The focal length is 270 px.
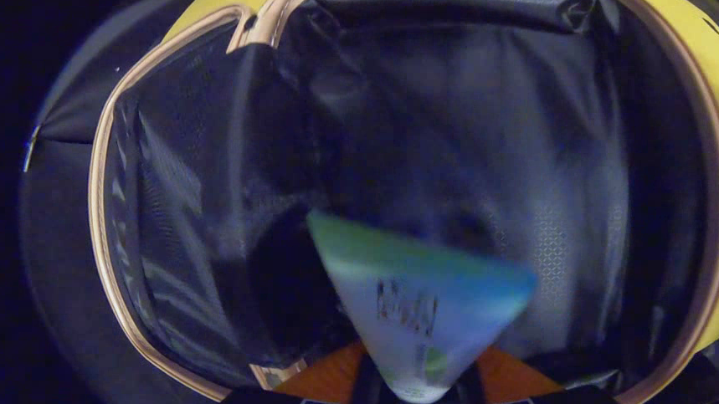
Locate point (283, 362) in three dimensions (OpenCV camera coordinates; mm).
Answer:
(-39, 79, 97)

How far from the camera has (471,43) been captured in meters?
0.151

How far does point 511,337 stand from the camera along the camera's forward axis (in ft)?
0.452

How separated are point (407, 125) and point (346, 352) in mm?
149

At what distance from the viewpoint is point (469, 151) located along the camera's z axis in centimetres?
15.1

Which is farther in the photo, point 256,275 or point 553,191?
point 553,191

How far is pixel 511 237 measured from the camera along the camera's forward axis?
141mm

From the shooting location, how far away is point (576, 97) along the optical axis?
0.130 metres

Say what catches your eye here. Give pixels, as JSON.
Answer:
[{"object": "blurred tube", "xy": [420, 305]}]

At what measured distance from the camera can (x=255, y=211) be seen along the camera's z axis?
106 mm

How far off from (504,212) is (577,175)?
0.063 m

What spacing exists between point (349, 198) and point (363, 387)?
0.116m

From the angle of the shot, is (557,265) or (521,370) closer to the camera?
(521,370)

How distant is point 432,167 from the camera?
0.510ft

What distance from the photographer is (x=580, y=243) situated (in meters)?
0.130

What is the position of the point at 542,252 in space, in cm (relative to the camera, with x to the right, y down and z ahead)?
(11.3, 3.5, 13.6)

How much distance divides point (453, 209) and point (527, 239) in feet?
0.173
